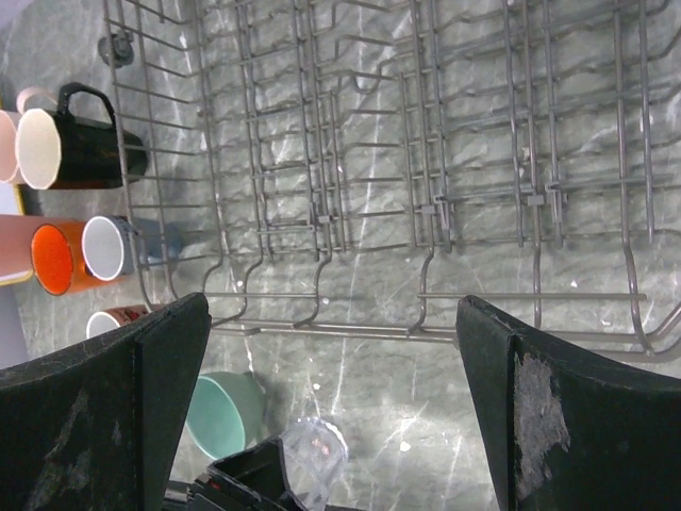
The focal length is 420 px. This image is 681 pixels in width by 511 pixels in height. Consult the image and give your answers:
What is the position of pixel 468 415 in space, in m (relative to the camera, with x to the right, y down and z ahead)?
(0.106, 0.144, 0.369)

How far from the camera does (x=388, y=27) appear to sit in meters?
0.361

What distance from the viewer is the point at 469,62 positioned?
0.334 meters

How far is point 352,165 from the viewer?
1.288ft

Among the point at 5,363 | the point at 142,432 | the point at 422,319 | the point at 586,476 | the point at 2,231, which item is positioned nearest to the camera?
the point at 586,476

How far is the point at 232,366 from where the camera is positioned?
0.494 metres

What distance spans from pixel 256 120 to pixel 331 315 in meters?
0.216

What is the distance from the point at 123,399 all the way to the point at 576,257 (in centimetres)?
31.8

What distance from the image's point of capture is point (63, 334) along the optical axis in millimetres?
657

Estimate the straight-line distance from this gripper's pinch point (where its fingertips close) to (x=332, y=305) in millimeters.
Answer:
273

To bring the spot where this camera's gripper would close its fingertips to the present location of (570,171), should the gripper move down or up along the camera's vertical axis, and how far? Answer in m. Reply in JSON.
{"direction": "up", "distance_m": 0.077}

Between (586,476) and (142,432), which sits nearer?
(586,476)

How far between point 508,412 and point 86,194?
644 mm

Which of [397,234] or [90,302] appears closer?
[397,234]

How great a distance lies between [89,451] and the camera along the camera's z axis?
0.254 feet

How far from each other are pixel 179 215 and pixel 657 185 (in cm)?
47.3

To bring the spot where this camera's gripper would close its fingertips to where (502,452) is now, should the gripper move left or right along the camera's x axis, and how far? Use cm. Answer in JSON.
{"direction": "right", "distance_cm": 4.4}

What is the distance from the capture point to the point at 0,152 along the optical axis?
53.6cm

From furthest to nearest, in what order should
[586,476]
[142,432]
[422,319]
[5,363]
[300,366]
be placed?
[5,363] > [300,366] > [422,319] > [142,432] > [586,476]

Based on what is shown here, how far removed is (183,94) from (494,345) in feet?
1.572

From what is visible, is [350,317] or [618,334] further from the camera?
[350,317]

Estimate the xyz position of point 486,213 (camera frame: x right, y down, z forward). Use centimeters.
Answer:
(11.3, -3.2, 34.2)

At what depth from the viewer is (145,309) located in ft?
1.627

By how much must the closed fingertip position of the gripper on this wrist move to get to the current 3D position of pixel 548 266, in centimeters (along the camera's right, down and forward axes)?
(15.9, -0.6, 17.6)

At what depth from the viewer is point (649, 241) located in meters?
0.291

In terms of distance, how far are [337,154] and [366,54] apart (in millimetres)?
92

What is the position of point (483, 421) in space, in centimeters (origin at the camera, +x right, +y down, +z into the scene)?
(4.0, 5.0, 12.4)
